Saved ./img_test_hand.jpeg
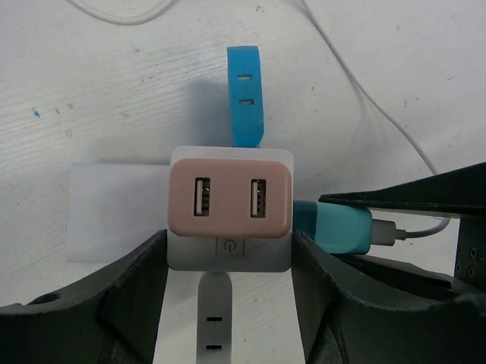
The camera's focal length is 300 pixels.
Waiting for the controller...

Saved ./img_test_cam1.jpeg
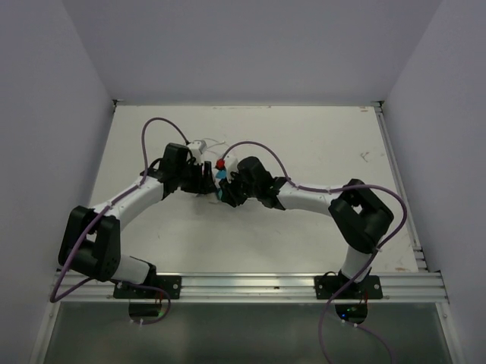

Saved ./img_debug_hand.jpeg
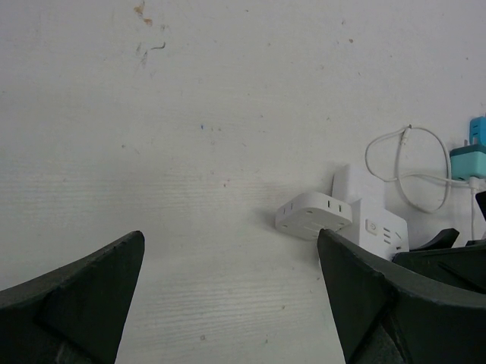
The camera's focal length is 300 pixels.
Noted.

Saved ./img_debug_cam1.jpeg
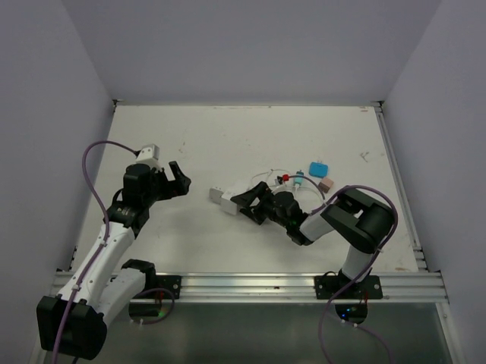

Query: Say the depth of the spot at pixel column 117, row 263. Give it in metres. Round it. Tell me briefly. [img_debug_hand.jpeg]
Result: About 0.12 m from the camera.
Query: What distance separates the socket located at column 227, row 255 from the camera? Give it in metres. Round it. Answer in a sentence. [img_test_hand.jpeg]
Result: The socket located at column 227, row 255 sits about 0.12 m away.
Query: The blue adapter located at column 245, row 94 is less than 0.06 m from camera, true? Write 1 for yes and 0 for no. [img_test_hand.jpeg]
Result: 0
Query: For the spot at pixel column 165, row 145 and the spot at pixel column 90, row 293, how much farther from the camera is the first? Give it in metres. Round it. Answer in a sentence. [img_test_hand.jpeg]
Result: The spot at pixel column 165, row 145 sits 0.12 m further back.
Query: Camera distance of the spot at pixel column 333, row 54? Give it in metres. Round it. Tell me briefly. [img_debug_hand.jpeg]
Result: Around 0.38 m.
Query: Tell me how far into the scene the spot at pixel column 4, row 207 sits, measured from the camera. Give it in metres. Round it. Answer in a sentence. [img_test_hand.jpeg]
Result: I'd estimate 0.17 m.
